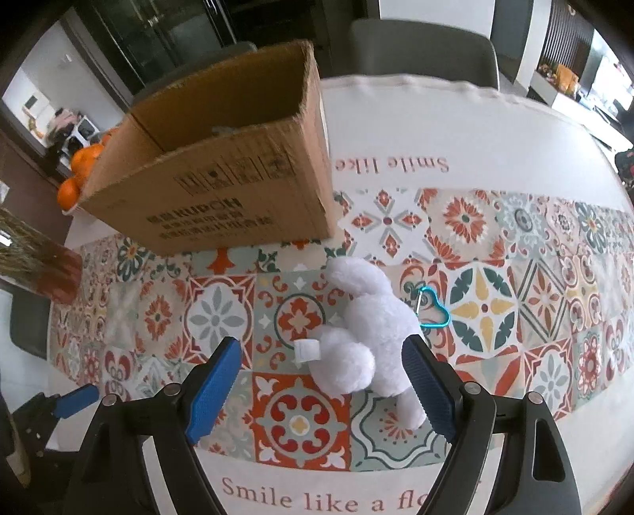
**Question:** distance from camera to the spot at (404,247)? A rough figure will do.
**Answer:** About 23 cm.

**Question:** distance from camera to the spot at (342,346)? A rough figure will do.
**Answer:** About 15 cm.

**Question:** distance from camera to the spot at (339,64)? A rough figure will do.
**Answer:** About 39 cm.

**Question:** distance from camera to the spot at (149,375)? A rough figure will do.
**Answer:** About 23 cm.

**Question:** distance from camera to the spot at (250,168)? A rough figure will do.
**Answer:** About 14 cm.

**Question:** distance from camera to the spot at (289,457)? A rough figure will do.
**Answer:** About 18 cm.

